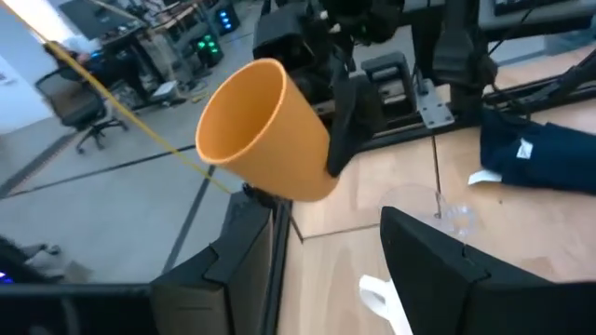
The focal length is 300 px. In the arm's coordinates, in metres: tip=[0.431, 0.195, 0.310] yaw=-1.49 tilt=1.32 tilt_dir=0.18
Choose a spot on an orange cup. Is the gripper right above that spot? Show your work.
Orange cup: pixel (265, 131)
Going straight down, the gripper lands: below the picture
Gap right in the picture: about -0.027 m
Gap up in the picture: about 0.066 m
Picture right, in the arm's axes = (cos(yaw), sin(yaw)) = (cos(-1.49), sin(-1.49)) = (0.081, -0.997)
Picture up, in the arm's axes = (-sin(yaw), cos(yaw)) = (0.997, 0.081)
Move = gap right * picture right + gap up * picture up = -0.027 * (0.081, -0.997) + 0.066 * (0.997, 0.081) = (0.064, 0.032) m
Target = tip + move = (0.431, 0.195) + (0.064, 0.032) = (0.495, 0.227) m
Length of the move = sqrt(0.064^2 + 0.032^2) = 0.072 m
Lined up (within 0.02 m)? 0.072 >= 0.02, so no
